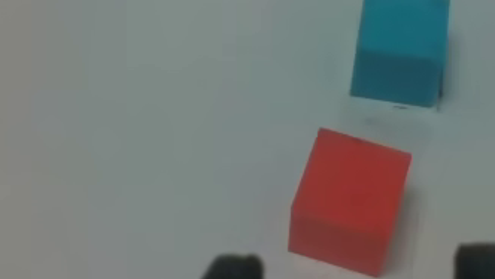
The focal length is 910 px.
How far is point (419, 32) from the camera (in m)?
0.41
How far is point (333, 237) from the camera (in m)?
0.37
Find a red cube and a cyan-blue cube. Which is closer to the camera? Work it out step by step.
Red cube: pixel (351, 200), depth ≈ 36.4 cm
Cyan-blue cube: pixel (401, 42), depth ≈ 41.1 cm
Comparison: 36.4 < 41.1
Closer to the camera: red cube
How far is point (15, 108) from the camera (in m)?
0.42
